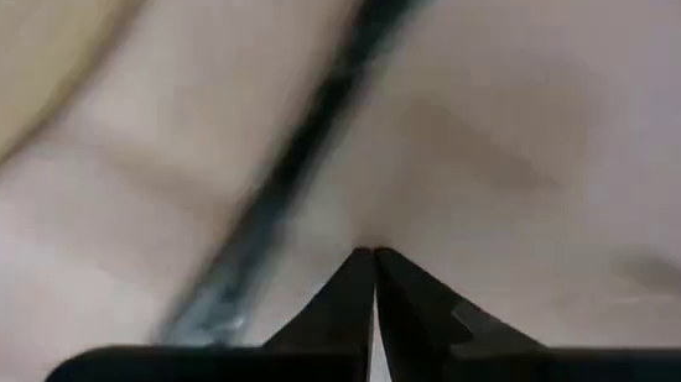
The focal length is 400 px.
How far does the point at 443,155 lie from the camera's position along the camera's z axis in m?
0.093

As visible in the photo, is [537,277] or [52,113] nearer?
[52,113]

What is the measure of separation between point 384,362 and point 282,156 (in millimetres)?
64

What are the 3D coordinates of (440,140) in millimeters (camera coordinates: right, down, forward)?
(22, -11, 91)

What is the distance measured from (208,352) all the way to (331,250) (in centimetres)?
6.8

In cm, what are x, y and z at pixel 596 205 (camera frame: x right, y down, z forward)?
(6.3, 0.4, 10.0)

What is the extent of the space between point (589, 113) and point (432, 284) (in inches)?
2.09

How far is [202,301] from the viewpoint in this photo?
105 millimetres

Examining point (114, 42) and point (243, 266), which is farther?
point (243, 266)

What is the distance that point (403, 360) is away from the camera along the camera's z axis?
7.9cm

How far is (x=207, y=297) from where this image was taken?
4.11 inches

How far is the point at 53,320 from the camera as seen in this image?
0.347ft

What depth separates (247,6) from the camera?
0.078 m

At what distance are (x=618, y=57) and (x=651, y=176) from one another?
32 millimetres

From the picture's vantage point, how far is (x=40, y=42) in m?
0.078

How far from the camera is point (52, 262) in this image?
99 mm

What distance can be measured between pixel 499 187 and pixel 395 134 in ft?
0.095

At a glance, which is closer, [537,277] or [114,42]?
[114,42]

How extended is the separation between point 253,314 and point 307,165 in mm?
44

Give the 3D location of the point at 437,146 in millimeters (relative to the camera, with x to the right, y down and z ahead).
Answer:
(22, -10, 92)

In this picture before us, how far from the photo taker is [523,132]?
0.092 meters
